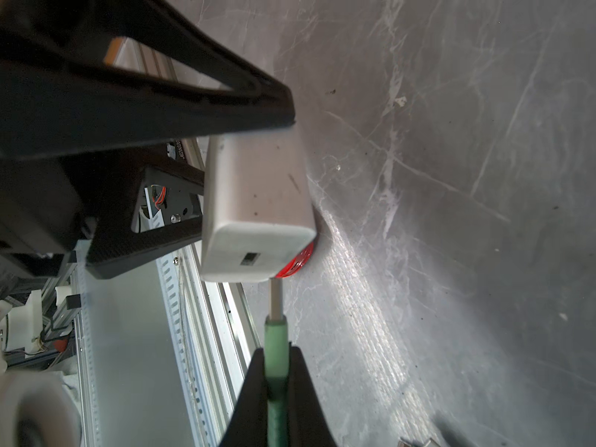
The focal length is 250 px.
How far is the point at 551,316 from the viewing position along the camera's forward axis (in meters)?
0.133

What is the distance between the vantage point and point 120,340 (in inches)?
16.37

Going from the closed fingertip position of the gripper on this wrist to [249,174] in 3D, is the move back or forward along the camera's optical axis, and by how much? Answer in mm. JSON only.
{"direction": "back", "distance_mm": 22}

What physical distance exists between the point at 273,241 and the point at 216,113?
0.126 ft

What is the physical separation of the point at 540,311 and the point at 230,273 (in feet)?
0.498

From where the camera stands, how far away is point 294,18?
222 mm

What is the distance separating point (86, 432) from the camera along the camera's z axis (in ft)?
1.637

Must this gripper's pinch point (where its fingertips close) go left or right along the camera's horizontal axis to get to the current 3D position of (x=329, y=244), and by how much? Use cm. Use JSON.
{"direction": "right", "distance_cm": 3.1}

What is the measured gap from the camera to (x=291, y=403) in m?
0.070

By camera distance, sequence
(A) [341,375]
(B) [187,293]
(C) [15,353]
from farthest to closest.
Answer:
1. (C) [15,353]
2. (B) [187,293]
3. (A) [341,375]

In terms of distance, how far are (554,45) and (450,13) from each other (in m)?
0.055

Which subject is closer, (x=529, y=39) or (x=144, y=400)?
(x=529, y=39)

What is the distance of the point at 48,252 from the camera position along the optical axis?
0.265 ft

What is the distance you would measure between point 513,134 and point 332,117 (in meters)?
0.109

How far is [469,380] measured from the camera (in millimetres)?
149

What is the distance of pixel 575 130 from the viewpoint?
5.07 inches

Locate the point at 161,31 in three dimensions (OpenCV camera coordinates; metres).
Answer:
(-0.042, -0.055, 0.073)

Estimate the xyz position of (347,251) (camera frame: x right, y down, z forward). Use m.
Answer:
(0.036, 0.019, 0.190)

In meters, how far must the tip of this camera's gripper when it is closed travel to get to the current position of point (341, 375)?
0.117

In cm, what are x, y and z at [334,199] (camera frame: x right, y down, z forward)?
(2.7, -1.8, 19.7)

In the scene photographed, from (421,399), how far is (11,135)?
211 millimetres

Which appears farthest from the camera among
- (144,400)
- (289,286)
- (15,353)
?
(15,353)

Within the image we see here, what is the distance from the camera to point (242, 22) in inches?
10.25

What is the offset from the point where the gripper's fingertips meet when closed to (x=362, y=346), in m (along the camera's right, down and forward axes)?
(0.052, 0.032, 0.087)

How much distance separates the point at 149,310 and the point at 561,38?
465 mm

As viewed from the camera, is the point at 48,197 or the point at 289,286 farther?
the point at 289,286

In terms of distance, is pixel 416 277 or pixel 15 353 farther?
pixel 15 353
